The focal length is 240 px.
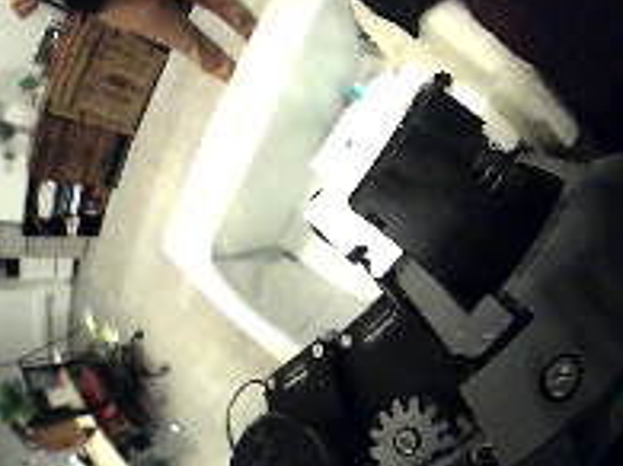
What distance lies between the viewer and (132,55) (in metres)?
1.232

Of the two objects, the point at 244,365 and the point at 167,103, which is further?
the point at 167,103

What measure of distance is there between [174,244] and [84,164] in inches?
77.87

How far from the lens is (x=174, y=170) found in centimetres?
143.6

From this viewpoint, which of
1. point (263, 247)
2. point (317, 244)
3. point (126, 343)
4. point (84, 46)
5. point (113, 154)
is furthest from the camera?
point (126, 343)

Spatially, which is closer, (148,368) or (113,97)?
(113,97)

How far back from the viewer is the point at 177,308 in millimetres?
1491

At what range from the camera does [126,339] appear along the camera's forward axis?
5.831 ft

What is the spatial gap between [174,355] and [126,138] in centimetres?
191.4

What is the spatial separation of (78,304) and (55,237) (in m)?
1.191

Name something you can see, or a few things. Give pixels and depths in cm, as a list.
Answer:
- wooden cabinet [94,78]: 106.8 cm

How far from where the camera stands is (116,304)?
1.803 m

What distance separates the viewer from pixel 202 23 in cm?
123.9

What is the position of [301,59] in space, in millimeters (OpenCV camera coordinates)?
(-1, -163, 194)

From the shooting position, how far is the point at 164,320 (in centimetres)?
155.0

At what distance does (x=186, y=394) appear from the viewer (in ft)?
5.013

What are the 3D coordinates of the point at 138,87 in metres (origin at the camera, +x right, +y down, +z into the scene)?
(-1.417, -1.198, 1.437)

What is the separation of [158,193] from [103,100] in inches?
36.68
